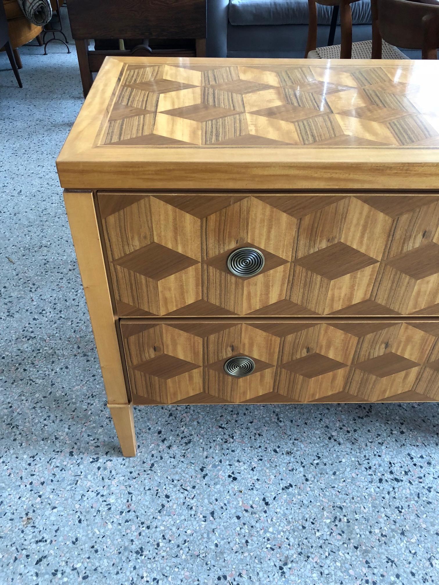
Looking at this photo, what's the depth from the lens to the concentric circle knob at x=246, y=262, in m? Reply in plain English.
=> The concentric circle knob at x=246, y=262 is at a depth of 0.967 m.
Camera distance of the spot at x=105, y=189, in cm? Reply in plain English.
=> The distance between the lens and the spot at x=105, y=189 is 92.3 cm.
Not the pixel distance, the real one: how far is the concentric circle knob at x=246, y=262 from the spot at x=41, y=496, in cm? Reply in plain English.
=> The 3D distance between the concentric circle knob at x=246, y=262 and the spot at x=41, y=496 comes to 55.5 cm.
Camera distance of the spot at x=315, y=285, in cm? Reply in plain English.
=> Relative to the camera, the spot at x=315, y=285 sits at a depth of 98.8 cm.
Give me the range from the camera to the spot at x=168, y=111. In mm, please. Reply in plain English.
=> The camera is separated from the spot at x=168, y=111 by 984 mm.
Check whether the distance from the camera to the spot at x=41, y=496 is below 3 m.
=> yes
